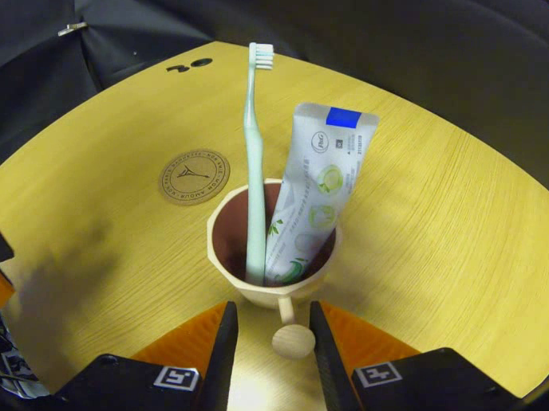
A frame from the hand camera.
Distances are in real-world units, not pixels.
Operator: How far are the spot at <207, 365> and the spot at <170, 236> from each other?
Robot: about 18.1 cm
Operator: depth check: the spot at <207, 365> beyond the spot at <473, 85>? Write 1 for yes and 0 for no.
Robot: 0
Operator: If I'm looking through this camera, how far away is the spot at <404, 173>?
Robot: about 26.6 cm
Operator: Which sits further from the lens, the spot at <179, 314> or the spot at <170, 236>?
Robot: the spot at <170, 236>
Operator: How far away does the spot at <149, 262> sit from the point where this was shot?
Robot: about 22.2 cm
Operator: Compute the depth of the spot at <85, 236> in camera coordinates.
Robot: about 24.2 cm
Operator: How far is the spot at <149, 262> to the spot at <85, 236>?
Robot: about 10.6 cm
